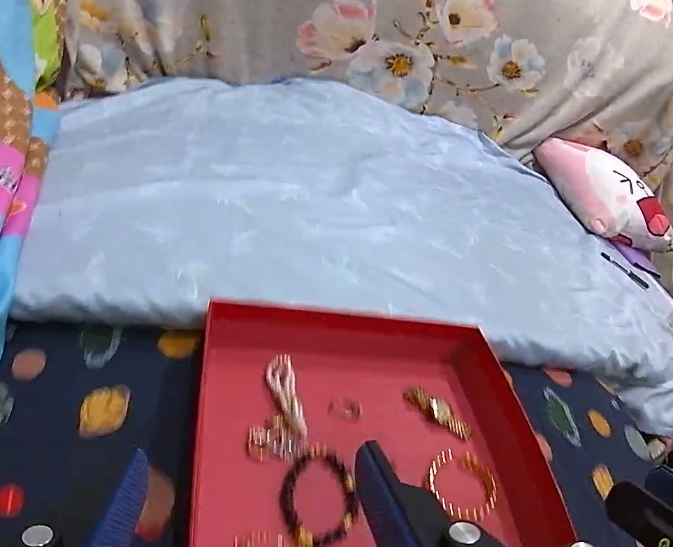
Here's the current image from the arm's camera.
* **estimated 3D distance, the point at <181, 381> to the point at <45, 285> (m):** 0.142
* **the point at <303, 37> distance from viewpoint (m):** 0.934
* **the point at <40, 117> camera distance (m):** 0.504
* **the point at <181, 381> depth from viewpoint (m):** 0.301
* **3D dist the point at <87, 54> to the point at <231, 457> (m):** 0.998
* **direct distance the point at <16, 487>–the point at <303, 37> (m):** 1.038
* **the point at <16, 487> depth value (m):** 0.188
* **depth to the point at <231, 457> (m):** 0.258
